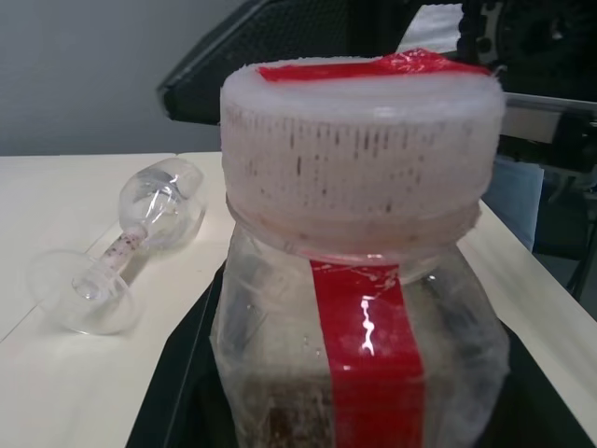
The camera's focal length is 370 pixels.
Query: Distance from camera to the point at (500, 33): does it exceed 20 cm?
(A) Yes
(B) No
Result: B
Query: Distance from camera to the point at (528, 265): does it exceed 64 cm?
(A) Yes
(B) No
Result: B
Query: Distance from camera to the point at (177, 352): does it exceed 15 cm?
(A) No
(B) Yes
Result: A
